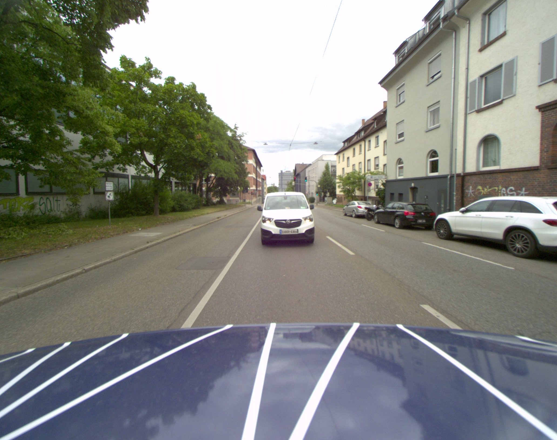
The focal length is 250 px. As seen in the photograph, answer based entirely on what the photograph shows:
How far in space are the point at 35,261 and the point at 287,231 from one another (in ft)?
22.7

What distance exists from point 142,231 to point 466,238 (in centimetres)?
1329

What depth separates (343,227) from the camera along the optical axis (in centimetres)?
1375

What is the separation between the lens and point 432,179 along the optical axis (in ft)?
54.3

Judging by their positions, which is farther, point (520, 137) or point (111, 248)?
point (520, 137)

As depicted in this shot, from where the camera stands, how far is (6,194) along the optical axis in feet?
36.7

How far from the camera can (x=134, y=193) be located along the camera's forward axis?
17.5 m

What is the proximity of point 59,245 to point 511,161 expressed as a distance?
17933 mm

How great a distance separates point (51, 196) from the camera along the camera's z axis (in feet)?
43.5

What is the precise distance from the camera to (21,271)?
18.0 ft

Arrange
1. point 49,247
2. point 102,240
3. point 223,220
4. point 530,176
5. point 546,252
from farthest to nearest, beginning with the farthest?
point 223,220 → point 530,176 → point 102,240 → point 49,247 → point 546,252

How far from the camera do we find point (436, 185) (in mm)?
16127

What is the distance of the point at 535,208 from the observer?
21.3 ft

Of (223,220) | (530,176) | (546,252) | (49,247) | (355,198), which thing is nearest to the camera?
(546,252)

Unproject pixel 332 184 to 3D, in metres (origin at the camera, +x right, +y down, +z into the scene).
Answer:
(14.92, -10.13, 69.49)

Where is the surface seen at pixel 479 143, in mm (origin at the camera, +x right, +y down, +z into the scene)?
(10319, -3961, 12623)

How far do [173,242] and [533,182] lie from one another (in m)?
14.7

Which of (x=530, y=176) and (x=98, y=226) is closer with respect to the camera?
(x=530, y=176)

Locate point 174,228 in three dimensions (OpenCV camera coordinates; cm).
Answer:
(-565, 42, 1321)

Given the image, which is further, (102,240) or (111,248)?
(102,240)

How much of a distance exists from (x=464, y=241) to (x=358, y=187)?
26219mm

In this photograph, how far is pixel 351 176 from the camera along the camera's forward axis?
37.1 metres

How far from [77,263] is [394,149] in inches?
904
